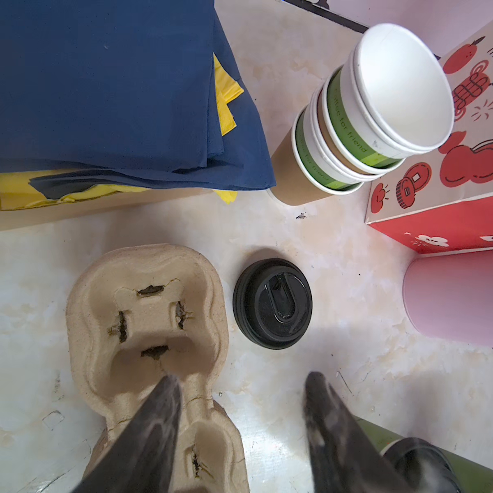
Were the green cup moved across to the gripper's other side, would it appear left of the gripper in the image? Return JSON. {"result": "yes"}
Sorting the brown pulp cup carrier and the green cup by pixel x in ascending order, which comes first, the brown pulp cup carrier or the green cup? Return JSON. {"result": "the brown pulp cup carrier"}
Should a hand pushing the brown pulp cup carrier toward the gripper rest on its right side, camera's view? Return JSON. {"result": "no"}
